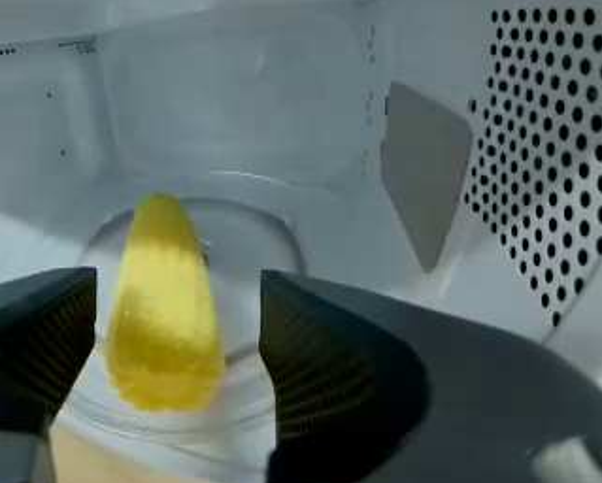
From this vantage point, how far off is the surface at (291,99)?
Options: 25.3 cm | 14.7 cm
25.3 cm

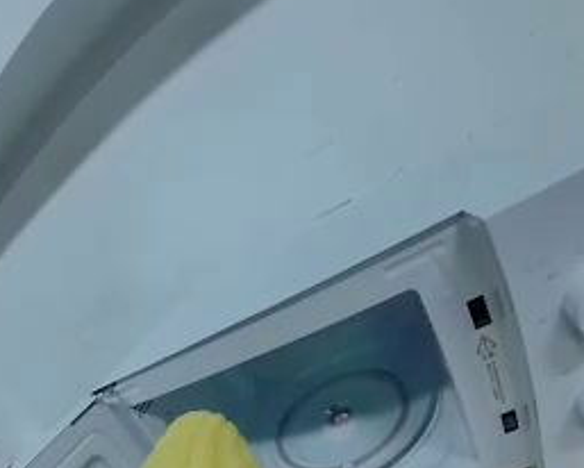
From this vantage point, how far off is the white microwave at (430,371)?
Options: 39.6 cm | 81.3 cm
39.6 cm

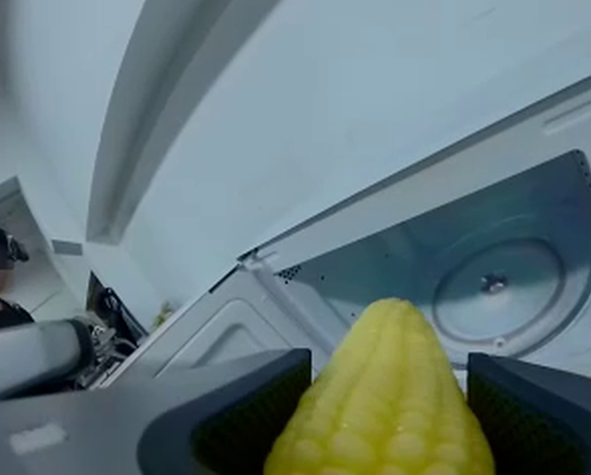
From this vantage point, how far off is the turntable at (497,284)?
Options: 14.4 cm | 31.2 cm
31.2 cm

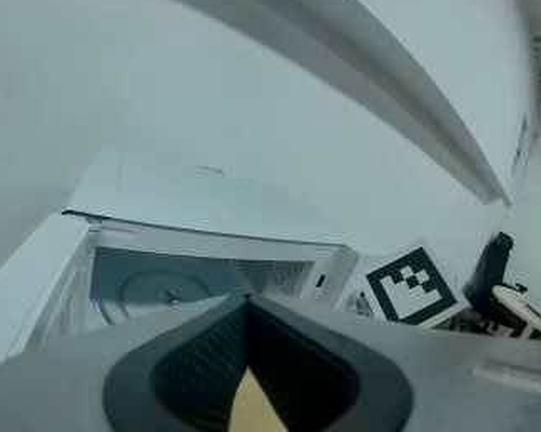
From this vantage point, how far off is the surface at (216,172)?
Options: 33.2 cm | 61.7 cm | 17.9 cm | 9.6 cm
61.7 cm

